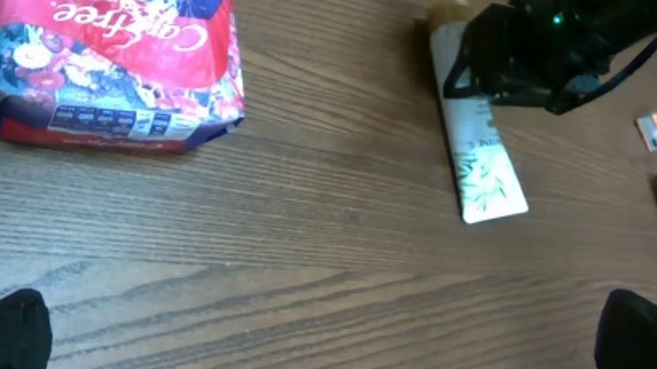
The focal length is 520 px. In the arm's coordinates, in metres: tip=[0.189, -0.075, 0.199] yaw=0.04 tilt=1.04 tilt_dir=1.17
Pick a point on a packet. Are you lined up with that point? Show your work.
Packet: at (110, 52)
Spot straight below the gripper: (54, 354)
Error right in the picture ≈ -0.015 m (measured in the arm's xy plane; from this camera angle, the point appears right of the landing spot)
Error up in the picture ≈ 0.136 m
Picture right, in the arm's axes = (cos(yaw), sin(yaw)) = (cos(0.04), sin(0.04)) = (0.999, 0.040)
Picture up, in the arm's axes = (-sin(yaw), cos(yaw)) = (-0.040, 0.999)
Move = error right · picture right + error up · picture up = -0.015 · (0.999, 0.040) + 0.136 · (-0.040, 0.999) = (-0.020, 0.135) m
Target = tip + move = (0.189, -0.075) + (-0.020, 0.135) = (0.169, 0.060) m
Length of the move = √((-0.020)² + 0.135²) = 0.136 m
Lined up (within 0.02 m)? 0.136 ≥ 0.02, so no
